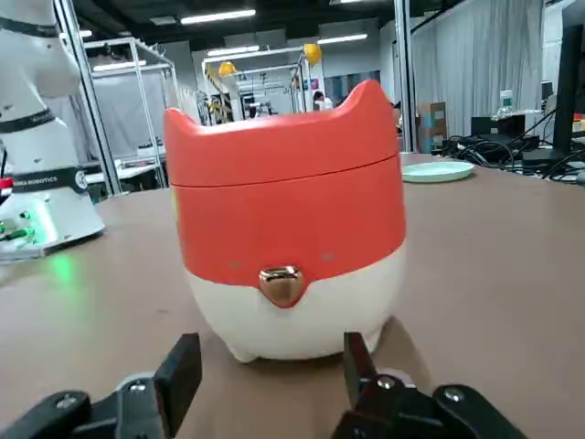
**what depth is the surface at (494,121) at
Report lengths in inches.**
45.3 inches

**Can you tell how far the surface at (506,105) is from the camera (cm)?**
131.9 centimetres

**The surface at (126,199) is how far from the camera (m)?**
1.255 metres

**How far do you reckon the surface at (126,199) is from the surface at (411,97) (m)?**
1.119 metres

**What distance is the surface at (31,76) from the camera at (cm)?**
61.6 centimetres

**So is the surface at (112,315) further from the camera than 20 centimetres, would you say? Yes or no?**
yes

